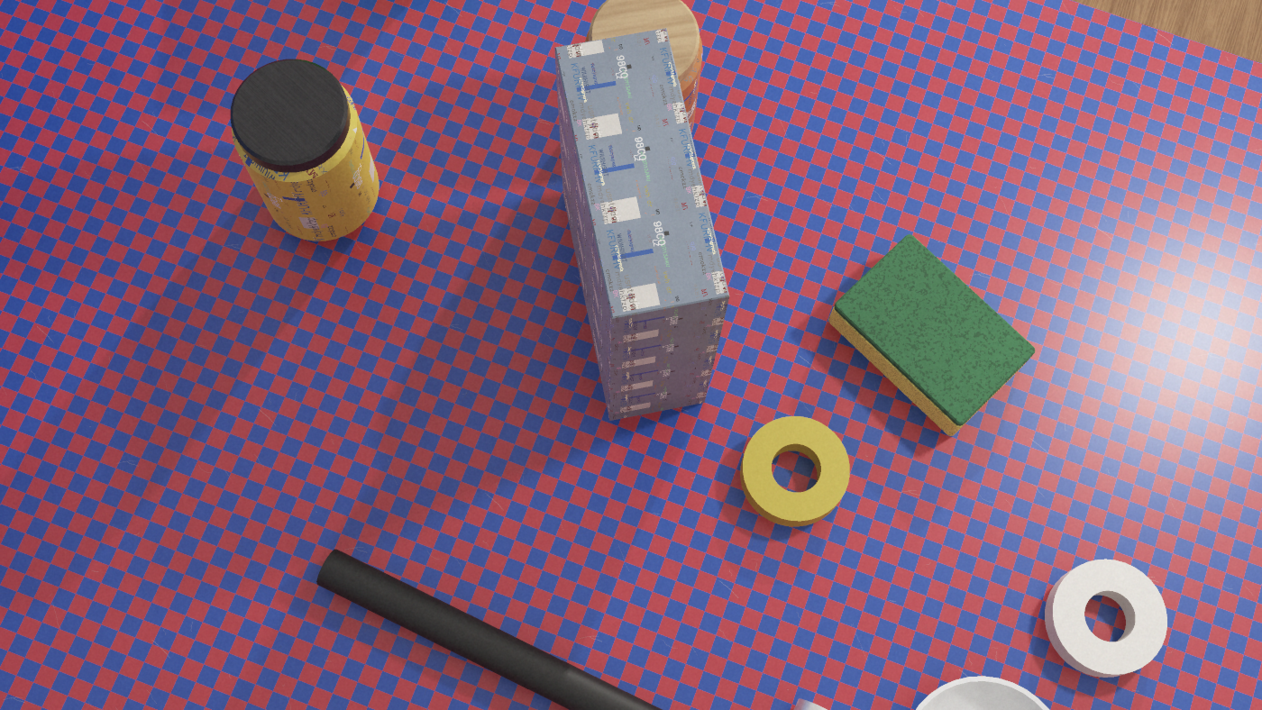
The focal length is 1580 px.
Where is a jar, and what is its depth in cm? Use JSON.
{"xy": [305, 149], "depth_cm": 95.2}
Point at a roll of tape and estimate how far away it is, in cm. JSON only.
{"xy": [807, 443], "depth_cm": 101.4}
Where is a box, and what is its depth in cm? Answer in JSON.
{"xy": [639, 223], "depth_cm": 84.7}
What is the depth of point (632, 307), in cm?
83.3
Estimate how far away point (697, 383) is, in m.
0.990
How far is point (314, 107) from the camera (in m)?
0.960
